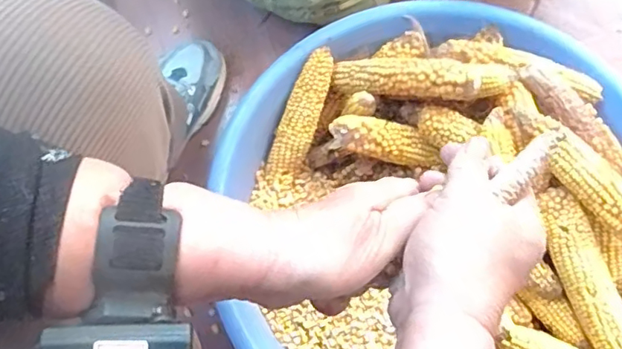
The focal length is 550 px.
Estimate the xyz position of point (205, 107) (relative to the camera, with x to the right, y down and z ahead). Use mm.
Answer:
(-141, -90, 738)

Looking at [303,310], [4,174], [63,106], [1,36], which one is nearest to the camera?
[4,174]

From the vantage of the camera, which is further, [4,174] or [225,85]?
[225,85]

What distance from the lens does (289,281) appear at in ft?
0.897

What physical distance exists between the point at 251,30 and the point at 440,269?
630 mm

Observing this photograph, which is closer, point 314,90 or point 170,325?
point 170,325

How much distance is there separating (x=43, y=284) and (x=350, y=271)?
0.142 meters

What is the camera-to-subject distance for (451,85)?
53.5 cm

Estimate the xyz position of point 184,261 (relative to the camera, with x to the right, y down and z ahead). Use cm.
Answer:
(-5.8, 4.1, 25.6)

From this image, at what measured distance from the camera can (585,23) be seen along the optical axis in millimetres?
803

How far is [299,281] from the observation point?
274mm

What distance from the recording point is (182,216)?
10.38 inches

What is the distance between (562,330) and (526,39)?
12.24 inches

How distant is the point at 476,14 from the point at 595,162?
0.733 ft

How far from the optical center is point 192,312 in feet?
2.309

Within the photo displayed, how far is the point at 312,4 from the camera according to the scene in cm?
70.7

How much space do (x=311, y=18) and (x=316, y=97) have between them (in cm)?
17.4

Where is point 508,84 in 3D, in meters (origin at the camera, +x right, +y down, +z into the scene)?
(0.201, -0.092, 0.561)

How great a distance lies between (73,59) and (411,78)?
0.330 meters

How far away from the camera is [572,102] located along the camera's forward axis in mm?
556

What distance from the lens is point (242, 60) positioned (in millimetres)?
808

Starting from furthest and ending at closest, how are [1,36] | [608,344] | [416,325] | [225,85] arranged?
[225,85]
[608,344]
[1,36]
[416,325]

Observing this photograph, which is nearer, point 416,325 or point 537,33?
point 416,325
